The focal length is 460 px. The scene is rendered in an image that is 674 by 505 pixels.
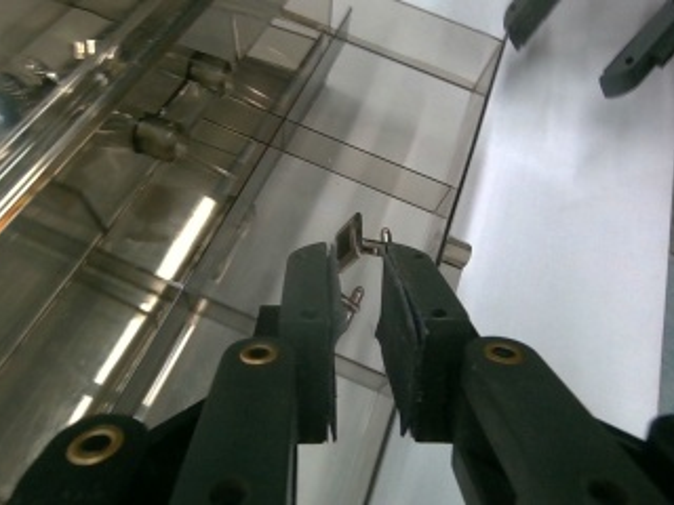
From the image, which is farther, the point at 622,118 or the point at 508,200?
the point at 622,118

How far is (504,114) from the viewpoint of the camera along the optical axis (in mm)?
253

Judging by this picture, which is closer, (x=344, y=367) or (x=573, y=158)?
(x=344, y=367)

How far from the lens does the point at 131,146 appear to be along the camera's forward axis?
11.6 cm

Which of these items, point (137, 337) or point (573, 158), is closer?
point (137, 337)

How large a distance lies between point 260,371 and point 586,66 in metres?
0.297

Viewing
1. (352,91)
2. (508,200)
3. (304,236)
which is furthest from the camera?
(352,91)

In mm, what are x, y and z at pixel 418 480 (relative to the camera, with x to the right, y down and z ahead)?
(28, 81, 163)

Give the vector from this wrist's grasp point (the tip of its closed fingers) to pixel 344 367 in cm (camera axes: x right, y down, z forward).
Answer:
(-0.1, 3.7, 6.4)

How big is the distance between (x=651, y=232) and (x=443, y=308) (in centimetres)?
19.8

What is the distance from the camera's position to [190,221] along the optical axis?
0.198 m

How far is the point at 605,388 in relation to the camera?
18.8cm

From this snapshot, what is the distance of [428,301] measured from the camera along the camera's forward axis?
0.083 meters

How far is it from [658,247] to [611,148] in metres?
0.060

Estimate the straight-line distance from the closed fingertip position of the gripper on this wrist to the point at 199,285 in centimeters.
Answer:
9.4

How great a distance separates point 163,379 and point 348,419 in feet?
0.232

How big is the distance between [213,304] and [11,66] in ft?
0.562

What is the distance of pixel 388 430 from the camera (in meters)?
0.169

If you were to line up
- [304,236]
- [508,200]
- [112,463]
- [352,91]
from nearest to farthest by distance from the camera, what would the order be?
[112,463] → [304,236] → [508,200] → [352,91]

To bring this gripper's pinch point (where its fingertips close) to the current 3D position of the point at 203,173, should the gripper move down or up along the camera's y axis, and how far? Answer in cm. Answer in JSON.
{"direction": "up", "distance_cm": 4.4}

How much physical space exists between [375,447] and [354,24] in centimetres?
23.5

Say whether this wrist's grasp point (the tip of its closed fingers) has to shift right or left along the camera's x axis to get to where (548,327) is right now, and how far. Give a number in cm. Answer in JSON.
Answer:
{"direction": "right", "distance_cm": 8.6}

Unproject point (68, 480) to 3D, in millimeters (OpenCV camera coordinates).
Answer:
(-30, 26, 49)

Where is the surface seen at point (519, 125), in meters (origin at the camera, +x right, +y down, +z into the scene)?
(0.098, -0.069, 0.251)

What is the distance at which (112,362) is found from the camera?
16.6cm

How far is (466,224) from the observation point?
8.50 inches

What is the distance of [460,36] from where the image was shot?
0.280 metres
